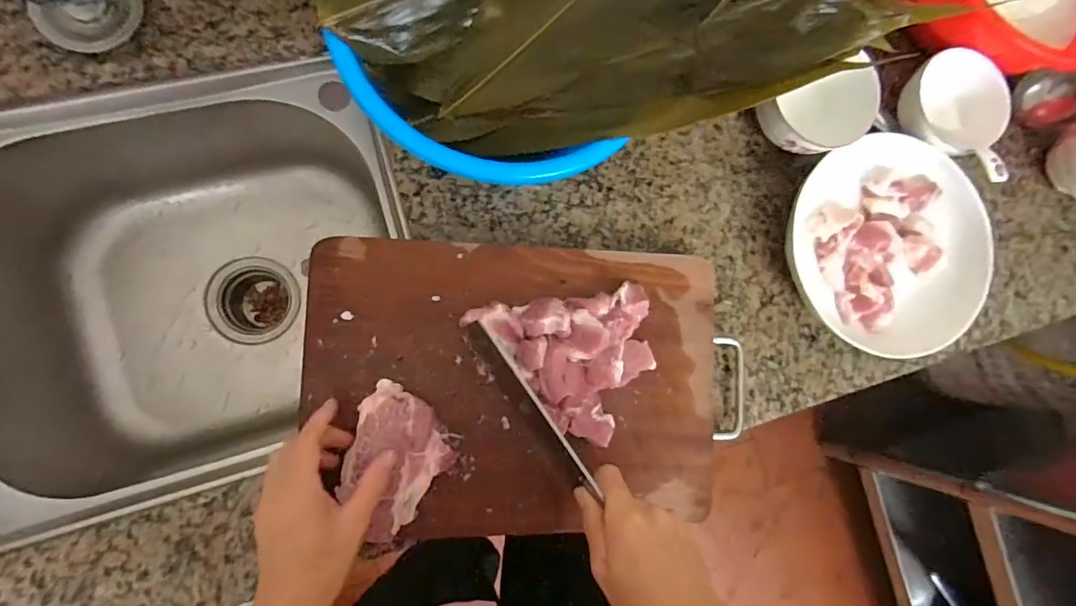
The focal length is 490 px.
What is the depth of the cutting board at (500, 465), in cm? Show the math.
Edges: (301, 387), (713, 387)
Real size ≈ 38.1 cm
Size in the image = 713 - 301 = 412 px
Distance = focal length * real size / size in the image = 490 * 38.1 / 412 = 45.3 cm
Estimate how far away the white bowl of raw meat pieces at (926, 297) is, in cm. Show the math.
Edges: (888, 133), (888, 358)
Real size ≈ 23.6 cm
Size in the image = 358 - 133 = 225 px
Distance = focal length * real size / size in the image = 490 * 23.6 / 225 = 51.4 cm
